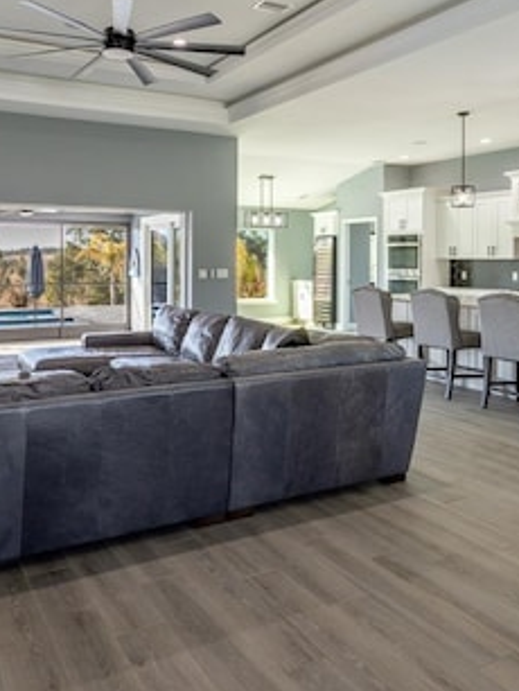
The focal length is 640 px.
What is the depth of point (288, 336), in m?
4.18
